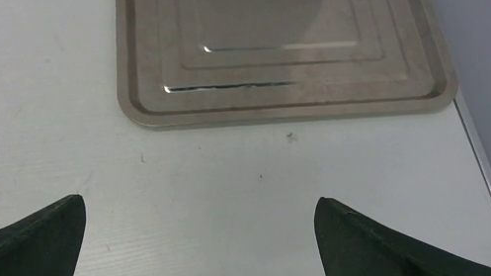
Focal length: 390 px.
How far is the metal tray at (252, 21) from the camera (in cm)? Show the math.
Physical span ≈ 35.0 cm
Edge pixels: (117, 25), (434, 14)
Span in pixels = √((434 − 117)² + (25 − 14)²) = 317 px
Distance from the camera = focal length × physical span / span in pixels = 390 × 35.0 / 317 = 43.1 cm
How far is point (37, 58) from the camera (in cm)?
39.5
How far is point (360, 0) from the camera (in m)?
0.440
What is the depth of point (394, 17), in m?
0.435
